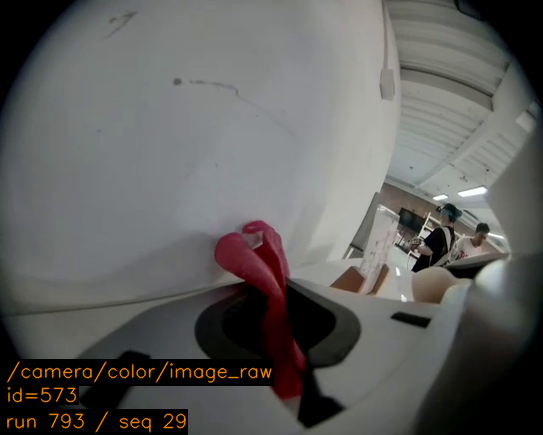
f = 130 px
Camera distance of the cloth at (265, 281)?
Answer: about 3 inches
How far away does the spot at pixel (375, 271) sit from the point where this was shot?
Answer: about 6 inches
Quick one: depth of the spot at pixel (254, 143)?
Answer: about 4 inches
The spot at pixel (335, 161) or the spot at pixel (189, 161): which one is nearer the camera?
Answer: the spot at pixel (189, 161)
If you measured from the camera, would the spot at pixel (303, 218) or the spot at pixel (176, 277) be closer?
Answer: the spot at pixel (176, 277)
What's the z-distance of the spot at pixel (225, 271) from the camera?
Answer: about 6 inches
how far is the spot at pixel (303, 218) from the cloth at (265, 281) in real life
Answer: about 5 inches
